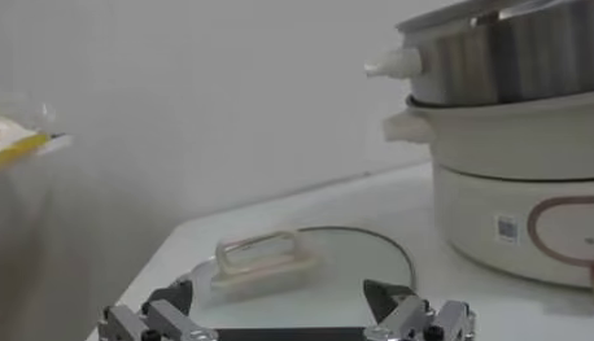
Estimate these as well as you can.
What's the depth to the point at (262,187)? 0.76 metres
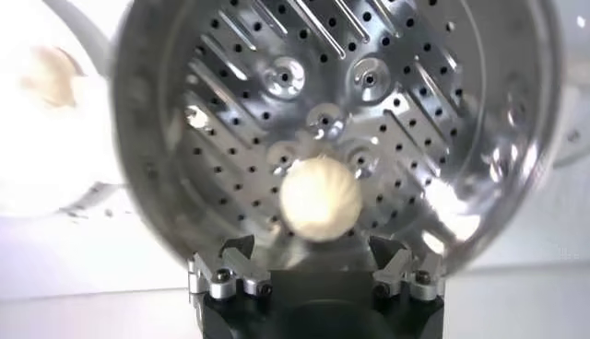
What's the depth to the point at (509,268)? 0.49 metres
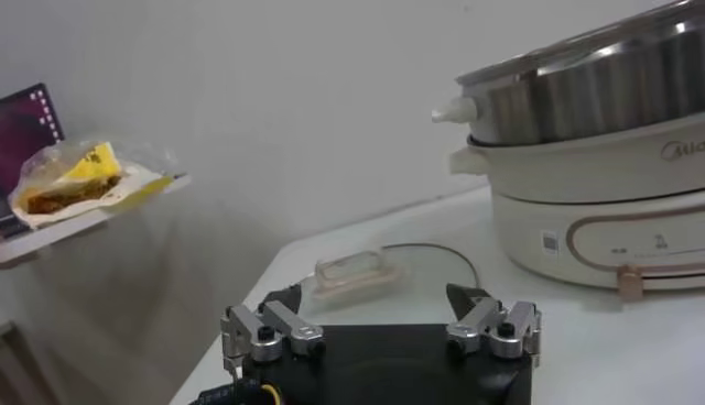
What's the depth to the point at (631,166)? 0.27 metres
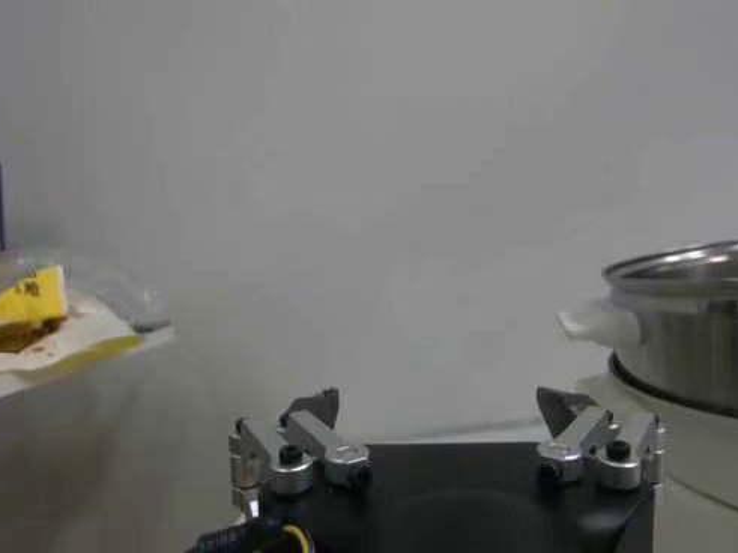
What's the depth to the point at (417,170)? 0.66 metres
